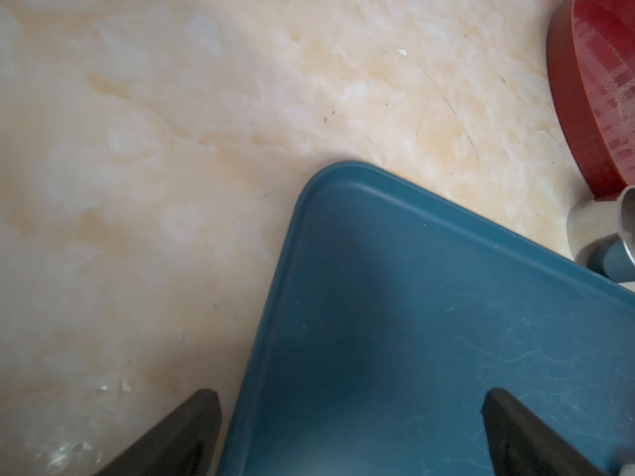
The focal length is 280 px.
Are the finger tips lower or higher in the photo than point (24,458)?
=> higher
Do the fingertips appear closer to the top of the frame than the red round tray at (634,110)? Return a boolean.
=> false
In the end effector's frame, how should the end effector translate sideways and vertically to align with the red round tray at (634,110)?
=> right by 32.6 cm, up by 7.5 cm
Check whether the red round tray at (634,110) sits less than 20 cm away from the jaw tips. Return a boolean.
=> false
